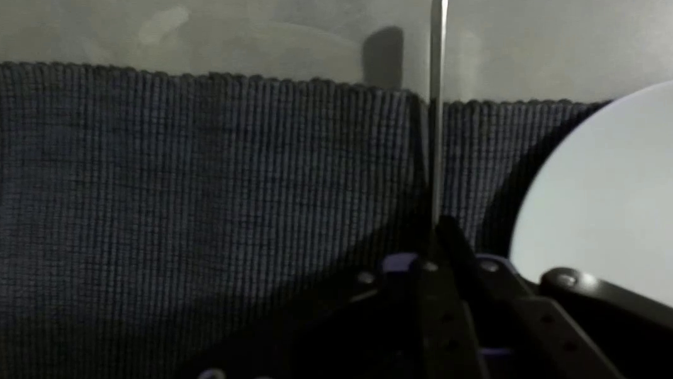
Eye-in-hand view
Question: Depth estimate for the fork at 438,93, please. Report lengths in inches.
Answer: 6.8 in

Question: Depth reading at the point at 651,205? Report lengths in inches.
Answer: 6.5 in

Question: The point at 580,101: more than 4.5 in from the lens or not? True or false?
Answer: True

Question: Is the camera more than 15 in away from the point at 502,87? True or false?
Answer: False

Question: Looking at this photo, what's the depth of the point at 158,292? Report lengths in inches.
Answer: 7.3 in

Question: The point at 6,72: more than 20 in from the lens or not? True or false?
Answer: False

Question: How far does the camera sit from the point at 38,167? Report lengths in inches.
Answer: 7.4 in

